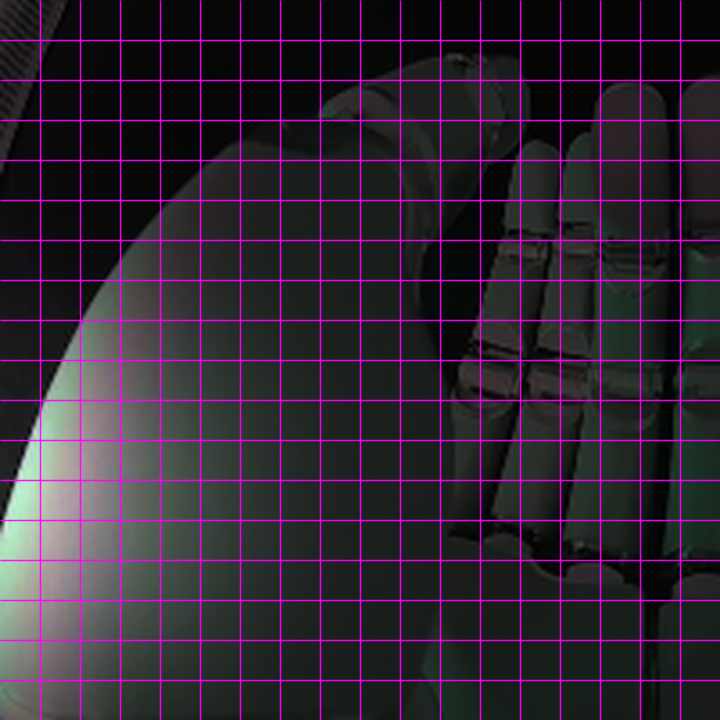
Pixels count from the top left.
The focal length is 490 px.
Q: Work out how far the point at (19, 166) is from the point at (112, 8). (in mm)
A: 433 millimeters
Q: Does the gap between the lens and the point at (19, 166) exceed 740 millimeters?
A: yes
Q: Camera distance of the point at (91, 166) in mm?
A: 967 millimeters
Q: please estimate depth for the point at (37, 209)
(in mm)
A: 1037 millimeters
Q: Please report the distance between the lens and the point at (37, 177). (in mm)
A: 1060 millimeters
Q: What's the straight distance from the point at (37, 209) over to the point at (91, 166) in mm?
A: 216 millimeters
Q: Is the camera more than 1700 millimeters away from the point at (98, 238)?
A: no
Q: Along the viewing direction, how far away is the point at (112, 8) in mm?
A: 1044 millimeters
